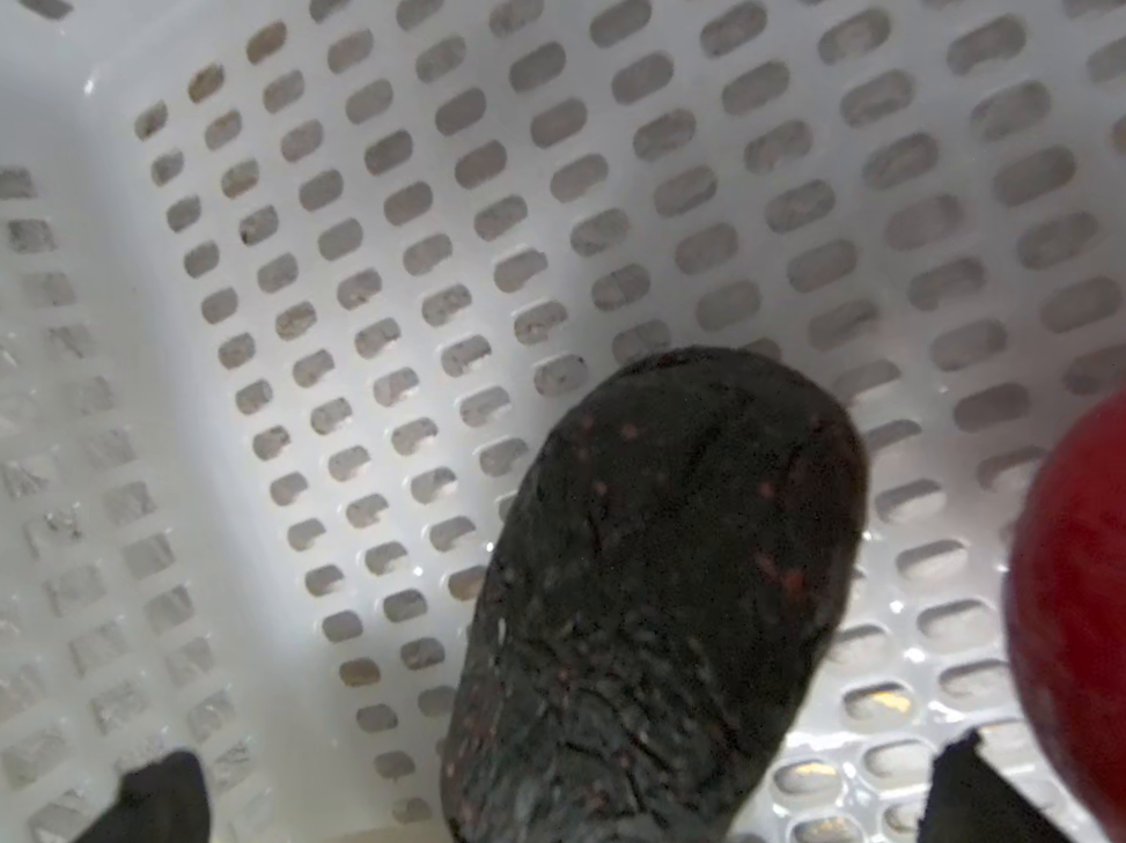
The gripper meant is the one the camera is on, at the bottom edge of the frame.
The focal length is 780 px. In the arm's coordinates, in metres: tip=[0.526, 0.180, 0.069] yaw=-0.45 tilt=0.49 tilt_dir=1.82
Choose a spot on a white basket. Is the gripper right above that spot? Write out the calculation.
White basket: pixel (983, 42)
Where the gripper would land: (565, 785)
Error right in the image: about 0.050 m
Error up in the image: about 0.091 m
Image right, in the arm's axes = (cos(yaw), sin(yaw)) = (cos(-0.45), sin(-0.45)) = (0.900, -0.435)
Image up, in the arm's axes = (-sin(yaw), cos(yaw)) = (0.435, 0.900)
Move = error right * image right + error up * image up = 0.050 * (0.900, -0.435) + 0.091 * (0.435, 0.900) = (0.085, 0.060) m
Goal = tip + move = (0.526, 0.180) + (0.085, 0.060) = (0.611, 0.240) m
Distance to move = sqrt(0.085^2 + 0.060^2) = 0.104 m
Lined up (within 0.02 m)? 0.104 >= 0.02, so no
